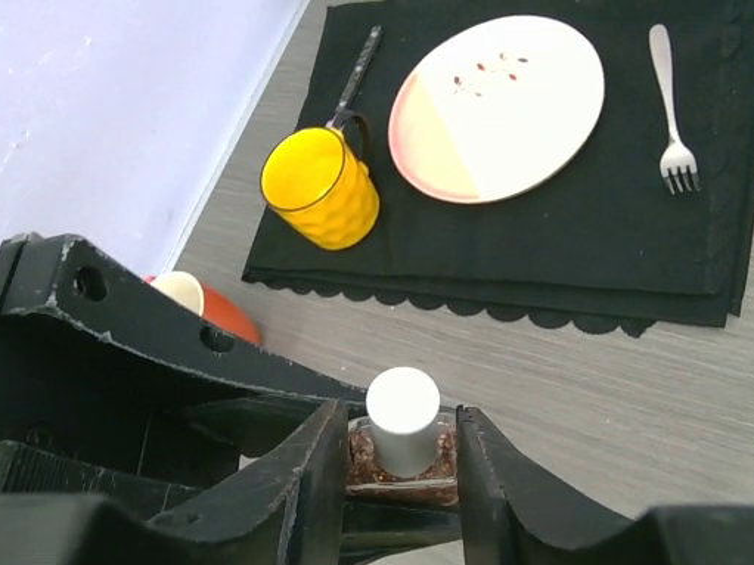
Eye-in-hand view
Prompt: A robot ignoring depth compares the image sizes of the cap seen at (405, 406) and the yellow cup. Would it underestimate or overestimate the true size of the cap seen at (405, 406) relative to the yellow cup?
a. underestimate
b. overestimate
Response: b. overestimate

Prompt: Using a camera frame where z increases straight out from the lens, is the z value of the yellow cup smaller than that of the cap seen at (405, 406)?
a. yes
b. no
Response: b. no

